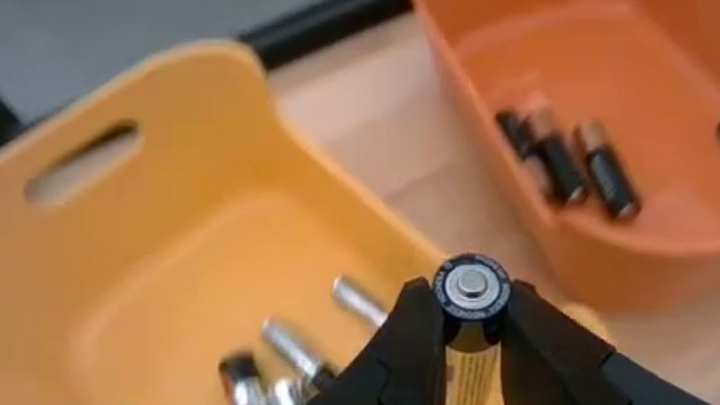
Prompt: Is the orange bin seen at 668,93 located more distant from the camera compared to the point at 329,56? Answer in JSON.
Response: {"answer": false}

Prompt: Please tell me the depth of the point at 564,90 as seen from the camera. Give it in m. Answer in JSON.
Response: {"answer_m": 0.274}

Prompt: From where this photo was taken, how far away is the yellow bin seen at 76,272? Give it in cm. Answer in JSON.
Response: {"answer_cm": 22.9}

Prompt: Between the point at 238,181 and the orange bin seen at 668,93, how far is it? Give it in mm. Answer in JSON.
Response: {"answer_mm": 215}

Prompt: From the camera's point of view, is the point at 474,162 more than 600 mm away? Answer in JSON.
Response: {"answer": false}

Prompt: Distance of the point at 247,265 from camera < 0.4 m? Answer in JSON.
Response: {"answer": true}

